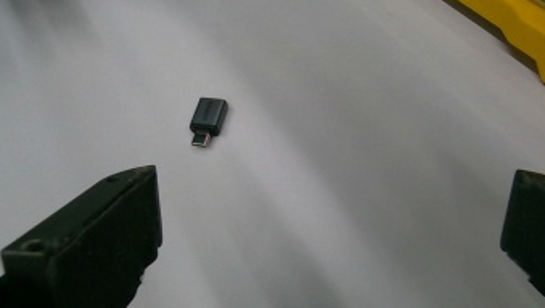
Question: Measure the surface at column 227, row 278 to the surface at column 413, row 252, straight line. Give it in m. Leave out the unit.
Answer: 0.077

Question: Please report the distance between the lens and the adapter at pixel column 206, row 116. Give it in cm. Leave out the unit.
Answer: 17.7

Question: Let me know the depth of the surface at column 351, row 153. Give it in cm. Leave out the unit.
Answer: 16.4

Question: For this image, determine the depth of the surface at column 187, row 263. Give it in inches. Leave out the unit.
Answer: 5.9

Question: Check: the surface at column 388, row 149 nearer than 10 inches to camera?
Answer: Yes

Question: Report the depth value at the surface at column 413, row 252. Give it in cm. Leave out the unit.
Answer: 13.9

